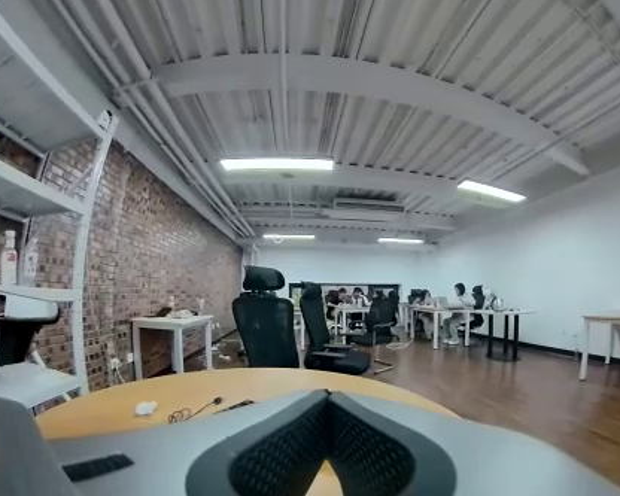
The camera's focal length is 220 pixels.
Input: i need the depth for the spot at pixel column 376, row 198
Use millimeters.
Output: The spot at pixel column 376, row 198 sits about 4087 millimeters away.
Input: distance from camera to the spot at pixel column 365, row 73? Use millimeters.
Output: 1561 millimeters, roughly.
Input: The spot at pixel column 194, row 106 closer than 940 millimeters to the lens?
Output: no
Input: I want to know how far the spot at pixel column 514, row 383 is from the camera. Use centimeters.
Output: It's roughly 147.7 centimeters from the lens.
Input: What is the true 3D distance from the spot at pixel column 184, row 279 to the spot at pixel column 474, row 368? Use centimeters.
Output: Estimated: 403.1 centimeters.
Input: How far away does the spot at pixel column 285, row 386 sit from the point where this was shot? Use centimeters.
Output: I'd estimate 60.3 centimeters.
